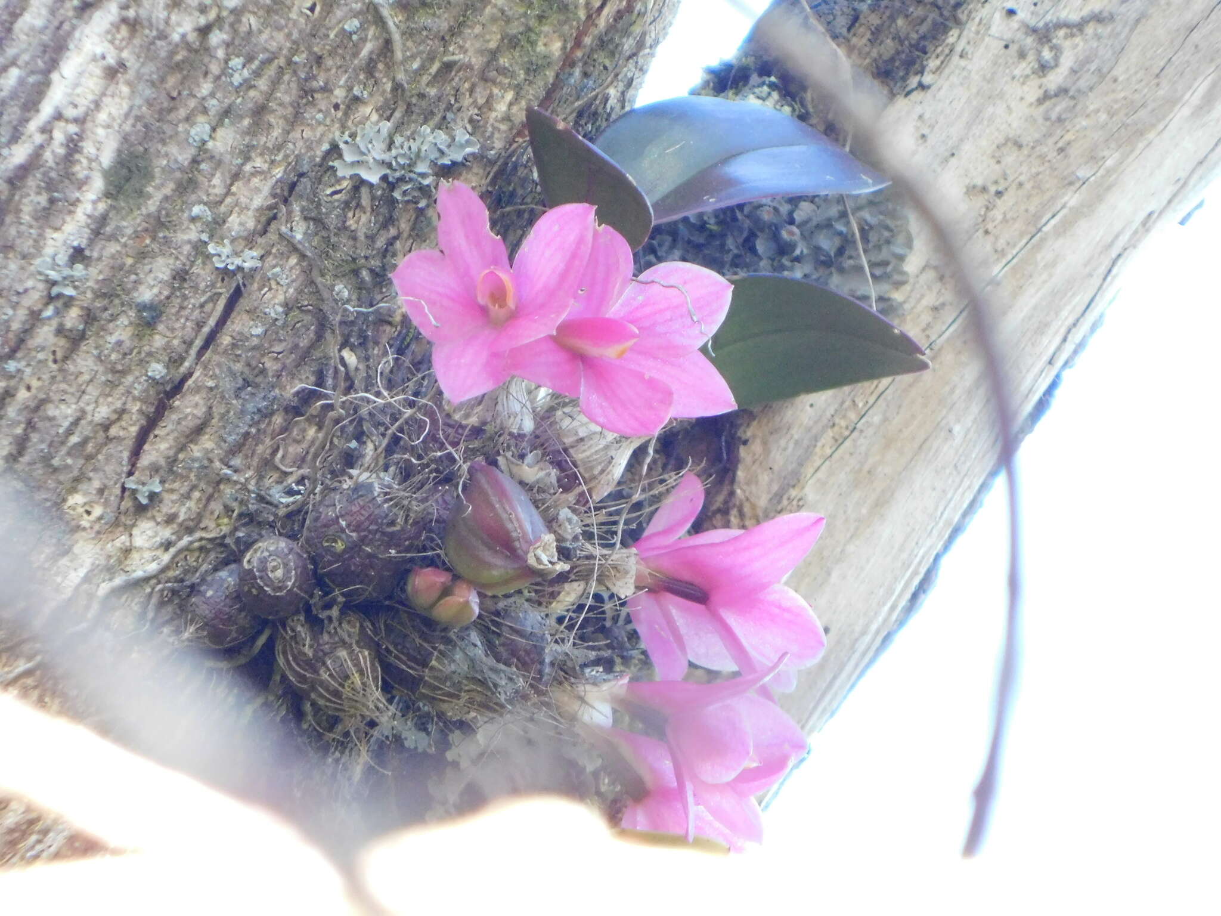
Q1. Quick check: width of the green orchid leaf at (727, 157)?
1. 3.9 cm
2. 2.1 cm
A1. 2.

Q2. How wide must the gripper open to fit around the pink orchid flower at (634, 343)?
1. 5.7 cm
2. 3.7 cm
A2. 2.

Q3. What is the distance between the camera and the green orchid leaf at (727, 157)?
1. 41.9 cm
2. 21.4 cm
3. 10.9 cm
A3. 2.

